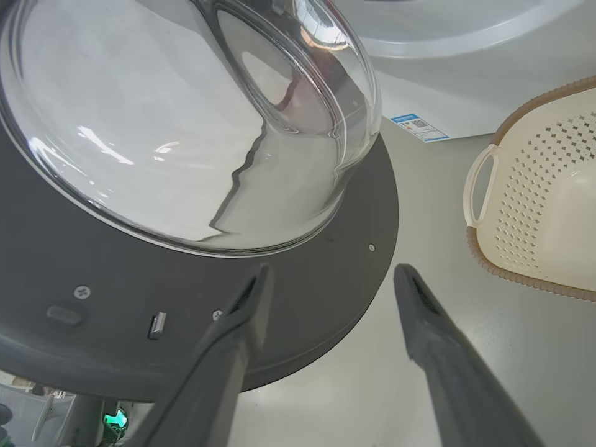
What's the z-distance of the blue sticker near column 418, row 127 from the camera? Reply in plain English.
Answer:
It's about 22.4 in away.
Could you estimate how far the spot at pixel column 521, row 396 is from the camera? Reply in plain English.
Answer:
Roughly 14.9 in.
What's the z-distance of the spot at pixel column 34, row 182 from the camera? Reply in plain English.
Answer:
Maybe 7.3 in.
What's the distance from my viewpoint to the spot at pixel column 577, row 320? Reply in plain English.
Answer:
That's 13.9 in.
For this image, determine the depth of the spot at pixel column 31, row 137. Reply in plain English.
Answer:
It's about 7.3 in away.
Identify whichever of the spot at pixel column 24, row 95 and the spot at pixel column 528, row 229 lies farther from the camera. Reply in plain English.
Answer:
The spot at pixel column 528, row 229 lies farther out.
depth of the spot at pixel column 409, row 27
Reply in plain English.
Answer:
Estimated at 13.7 in.
